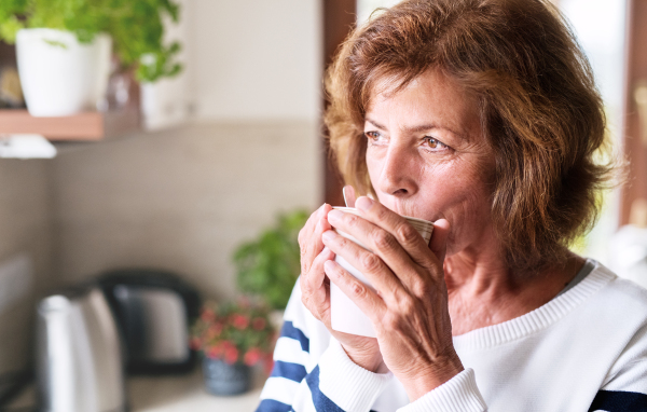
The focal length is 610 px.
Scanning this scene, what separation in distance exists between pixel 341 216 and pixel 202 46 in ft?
5.15

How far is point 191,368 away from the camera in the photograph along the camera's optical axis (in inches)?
75.9

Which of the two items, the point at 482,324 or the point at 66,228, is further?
the point at 66,228

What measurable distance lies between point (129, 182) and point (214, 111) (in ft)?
1.30

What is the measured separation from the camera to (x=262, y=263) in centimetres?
197

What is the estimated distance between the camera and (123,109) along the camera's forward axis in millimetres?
1562

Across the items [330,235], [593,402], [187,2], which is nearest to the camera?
[330,235]

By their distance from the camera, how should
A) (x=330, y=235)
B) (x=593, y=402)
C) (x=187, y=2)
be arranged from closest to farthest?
(x=330, y=235) → (x=593, y=402) → (x=187, y=2)

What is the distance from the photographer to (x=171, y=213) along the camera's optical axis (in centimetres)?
220

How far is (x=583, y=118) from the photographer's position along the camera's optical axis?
2.95 ft

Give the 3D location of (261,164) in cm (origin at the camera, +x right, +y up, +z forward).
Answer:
(-22, 15, 217)

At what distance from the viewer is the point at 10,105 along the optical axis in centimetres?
150

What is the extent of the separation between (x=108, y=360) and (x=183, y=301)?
38cm

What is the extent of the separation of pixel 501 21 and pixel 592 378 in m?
0.51

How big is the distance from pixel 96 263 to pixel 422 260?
178 cm

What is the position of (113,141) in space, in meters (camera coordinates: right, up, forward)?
(-0.73, 0.22, 2.13)

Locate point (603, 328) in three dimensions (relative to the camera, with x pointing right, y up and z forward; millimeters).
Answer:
(403, -176, 883)

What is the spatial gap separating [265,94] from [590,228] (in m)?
1.35

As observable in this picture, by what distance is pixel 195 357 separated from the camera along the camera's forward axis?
6.46 feet

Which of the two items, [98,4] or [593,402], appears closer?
[593,402]

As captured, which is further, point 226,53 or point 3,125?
point 226,53

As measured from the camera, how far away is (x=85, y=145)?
1494 mm

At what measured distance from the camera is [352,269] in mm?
724
